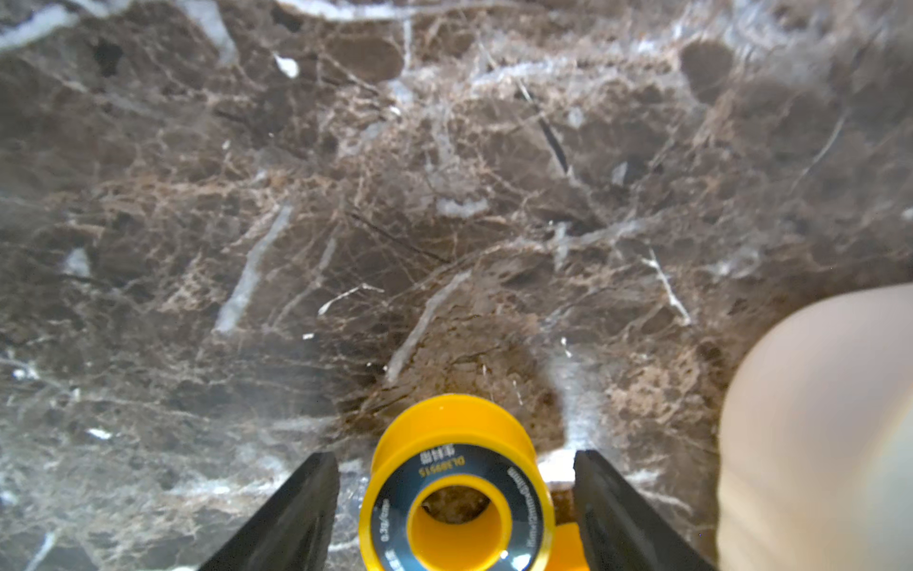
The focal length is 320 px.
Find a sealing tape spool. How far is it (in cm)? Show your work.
Pixel: (454, 441)
Edges: (369, 482), (544, 482)
Apparent size = 544 - 369 = 175 px
Actual size ≈ 4.7 cm
Depth = focal length × actual size / apparent size = 320 × 4.7 / 175 = 8.6 cm
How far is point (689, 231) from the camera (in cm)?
9.9
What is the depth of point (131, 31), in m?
0.09
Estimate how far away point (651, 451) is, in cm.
10.7
